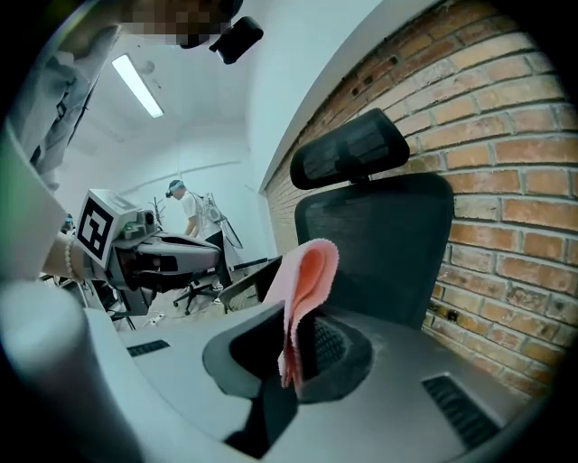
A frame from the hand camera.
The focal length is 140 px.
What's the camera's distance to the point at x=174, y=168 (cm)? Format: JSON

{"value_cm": 194.8}

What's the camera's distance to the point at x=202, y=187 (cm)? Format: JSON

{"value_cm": 217.5}

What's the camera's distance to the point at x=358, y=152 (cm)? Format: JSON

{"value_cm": 31.8}

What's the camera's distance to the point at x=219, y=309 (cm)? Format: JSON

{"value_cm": 137.5}

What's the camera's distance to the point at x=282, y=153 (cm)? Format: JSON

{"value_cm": 103.5}

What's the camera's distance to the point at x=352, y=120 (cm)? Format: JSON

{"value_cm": 31.5}

